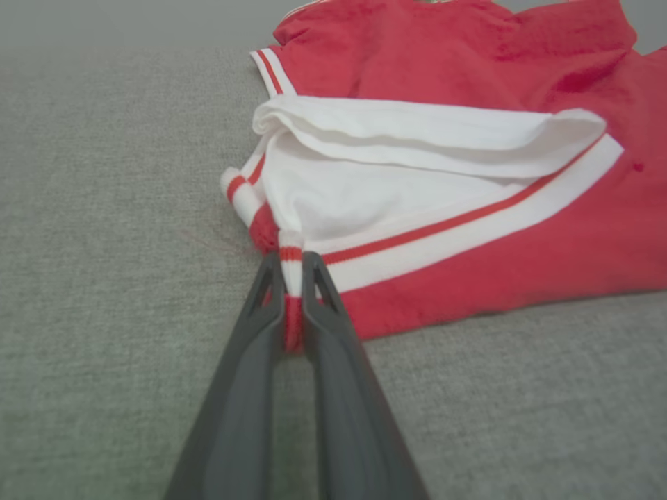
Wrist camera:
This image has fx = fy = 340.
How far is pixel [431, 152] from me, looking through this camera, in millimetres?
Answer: 141
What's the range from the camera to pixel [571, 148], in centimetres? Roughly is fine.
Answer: 15
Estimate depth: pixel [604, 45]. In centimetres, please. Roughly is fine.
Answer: 21
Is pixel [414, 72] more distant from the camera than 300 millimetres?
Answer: No.
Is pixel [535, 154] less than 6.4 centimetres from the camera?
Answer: No.
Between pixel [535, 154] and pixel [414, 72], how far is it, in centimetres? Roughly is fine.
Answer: 8
